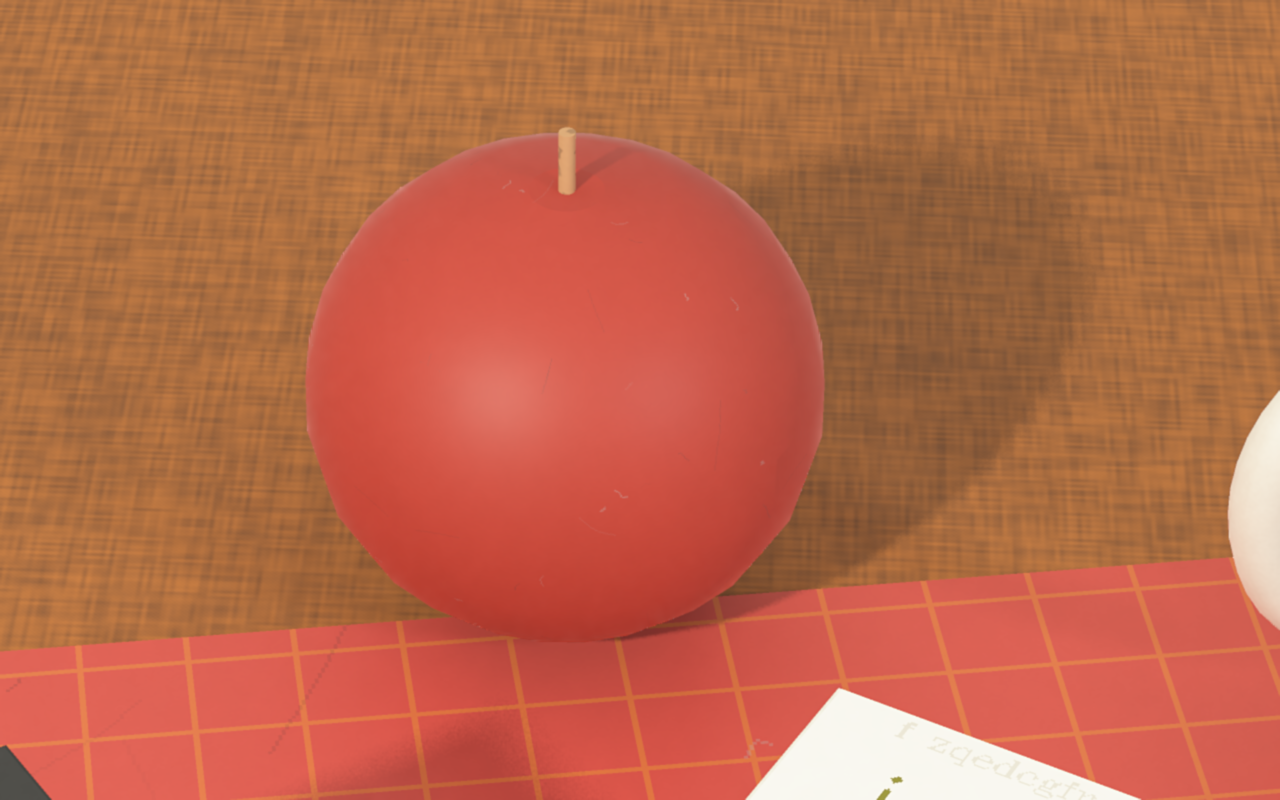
**Question:** Estimate how far from the lens the spot at <991, 51> is. Use cm. Just the number.
**Answer:** 93.0

**Question:** Estimate the real-world distance between the spot at <991, 51> and the spot at <583, 345>. Use cm. Just the number.
**Answer:** 20.5

**Question:** The spot at <583, 345> is how far from the camera (cm)? Just the number.
**Answer:** 74.6

**Question:** Give me the direct distance from the spot at <1134, 376> to the spot at <551, 282>. Use cm. Just the number.
**Answer:** 14.0

**Question:** depth of the spot at <796, 244>
Use cm. Just the number.
**Answer:** 88.1

**Question:** Give me the depth of the spot at <529, 718>. Use cm. Just the number.
**Answer:** 77.8

**Question:** What depth does the camera see the spot at <702, 428> at (cm)? Just the number.
**Answer:** 75.1

**Question:** distance from camera to the spot at <1134, 376> (cm)? Just the number.
**Answer:** 85.2

